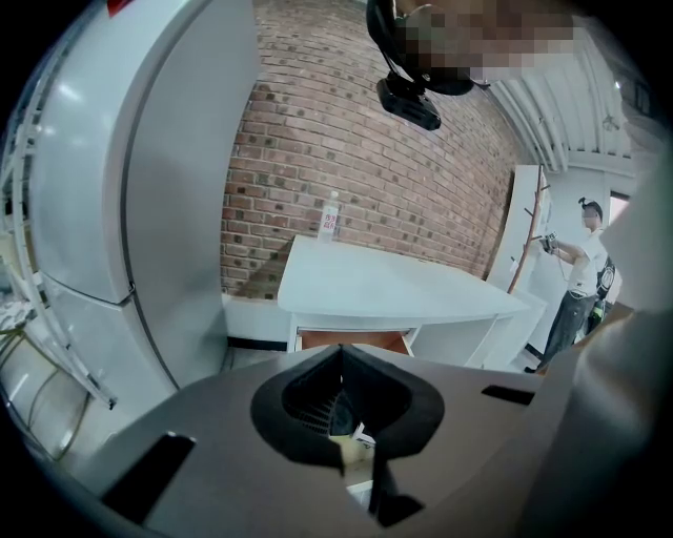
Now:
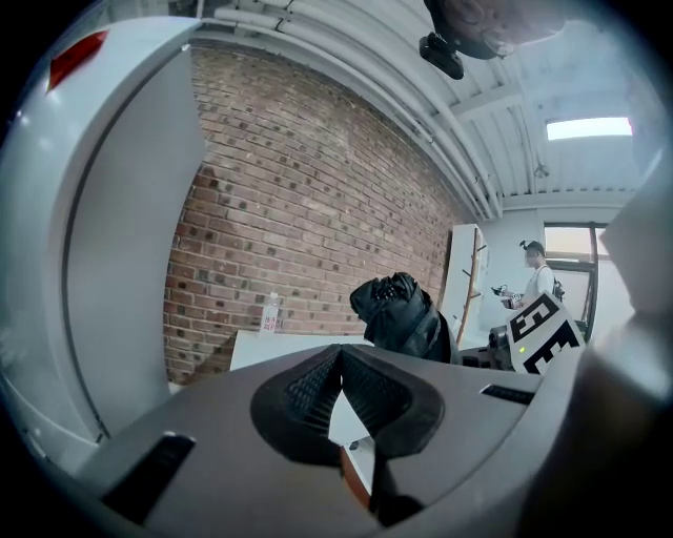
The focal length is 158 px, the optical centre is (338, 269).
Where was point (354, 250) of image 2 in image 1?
[414, 164]
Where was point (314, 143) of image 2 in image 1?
[366, 60]
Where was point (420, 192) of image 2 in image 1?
[480, 121]
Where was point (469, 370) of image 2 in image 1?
on the gripper
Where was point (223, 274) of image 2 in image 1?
[283, 178]
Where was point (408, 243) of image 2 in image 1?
[469, 169]
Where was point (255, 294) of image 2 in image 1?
[314, 198]
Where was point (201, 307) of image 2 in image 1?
[260, 211]
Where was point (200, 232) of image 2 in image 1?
[259, 139]
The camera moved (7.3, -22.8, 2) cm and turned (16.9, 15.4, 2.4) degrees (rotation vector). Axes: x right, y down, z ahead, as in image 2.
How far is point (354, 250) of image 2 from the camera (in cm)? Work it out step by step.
Match in image 1: (414, 164)
Lens distortion: too large to triangulate
Depth by eye: about 93.5 cm
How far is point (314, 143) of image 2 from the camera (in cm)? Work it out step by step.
Match in image 1: (366, 60)
Lens distortion: too large to triangulate
Depth by eye: about 74.5 cm
